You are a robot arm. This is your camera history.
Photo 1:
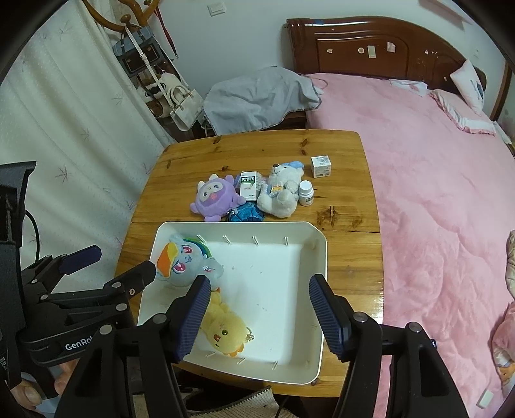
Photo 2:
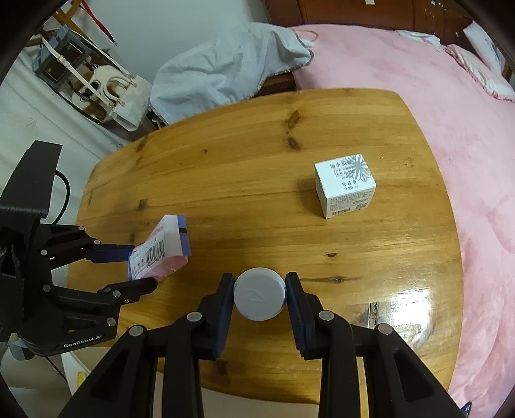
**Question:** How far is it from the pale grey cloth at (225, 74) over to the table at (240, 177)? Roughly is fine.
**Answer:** 0.52 m

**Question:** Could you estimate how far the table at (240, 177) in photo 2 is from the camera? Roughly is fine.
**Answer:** 0.20 m

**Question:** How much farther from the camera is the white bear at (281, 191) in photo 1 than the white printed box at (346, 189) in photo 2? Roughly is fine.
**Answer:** 0.23 m

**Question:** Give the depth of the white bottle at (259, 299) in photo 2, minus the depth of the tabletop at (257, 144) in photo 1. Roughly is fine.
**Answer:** -0.44 m

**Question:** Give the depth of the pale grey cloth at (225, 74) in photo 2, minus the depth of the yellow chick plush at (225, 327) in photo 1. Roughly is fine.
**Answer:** 0.21 m

